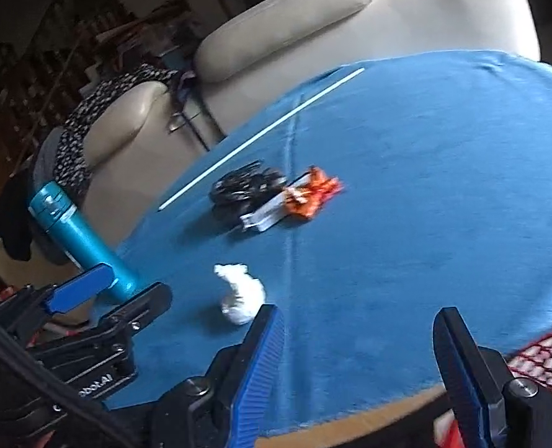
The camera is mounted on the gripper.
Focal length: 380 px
pixel (141, 73) camera depth = 1138mm
pixel (219, 0) camera distance = 4038mm
lens-to-pixel (98, 39) distance = 3319mm
pixel (405, 442) distance from viewpoint = 257mm
distant one of pixel (160, 73), pixel (237, 4) = Pixel (237, 4)
